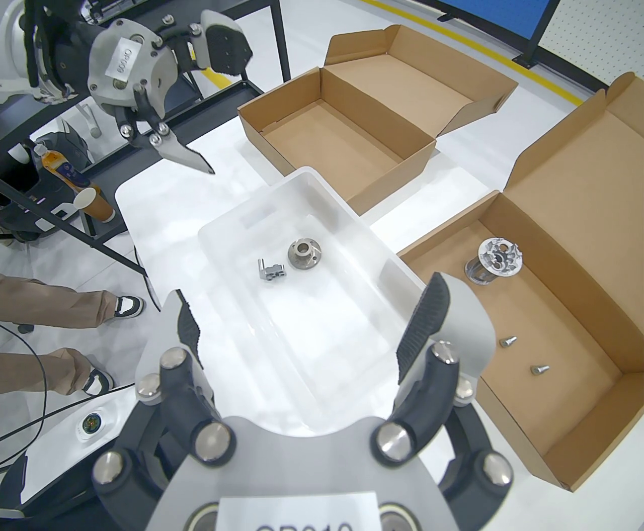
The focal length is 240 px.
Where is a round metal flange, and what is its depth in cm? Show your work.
Position in the image: (304, 254)
Endpoints: (288, 254), (321, 254)
Size in the image = 321 - 288 = 33 px
Physical size ≈ 5.4 cm
Depth = focal length · physical size / size in the image = 240 · 5.4 / 33 = 39.3 cm
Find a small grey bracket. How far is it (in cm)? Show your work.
Position in the image: (271, 269)
Endpoints: (258, 268), (285, 275)
Size in the image = √((285 - 258)² + (275 - 268)²) = 28 px
Physical size ≈ 4.5 cm
Depth = focal length · physical size / size in the image = 240 · 4.5 / 28 = 38.6 cm
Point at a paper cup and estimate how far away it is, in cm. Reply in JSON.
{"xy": [93, 200], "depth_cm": 71.1}
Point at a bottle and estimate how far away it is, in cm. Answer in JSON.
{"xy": [58, 166], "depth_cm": 67.8}
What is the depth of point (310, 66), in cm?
139.6
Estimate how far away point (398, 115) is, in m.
0.425
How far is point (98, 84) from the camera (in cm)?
18.0
